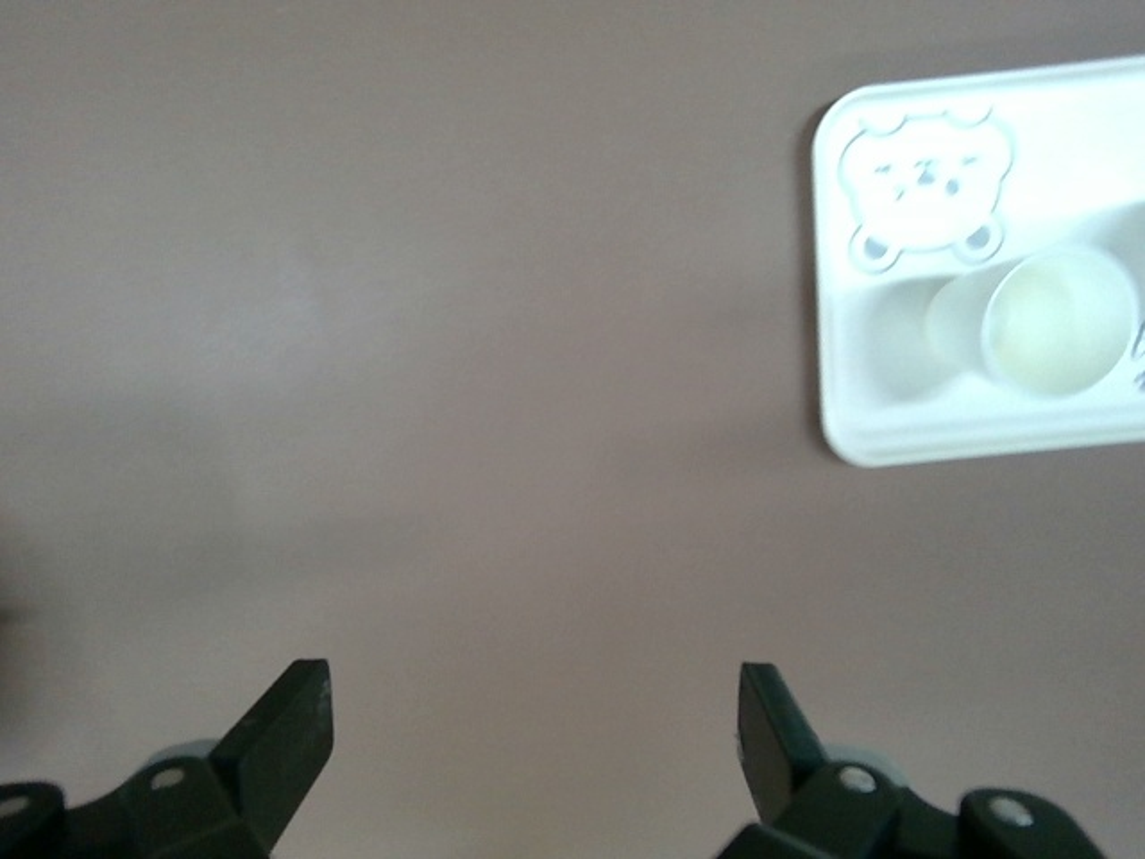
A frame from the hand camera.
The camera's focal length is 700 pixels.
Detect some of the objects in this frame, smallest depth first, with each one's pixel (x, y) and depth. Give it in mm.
- white cup: [1058, 321], 398 mm
- white plastic tray: [920, 185], 410 mm

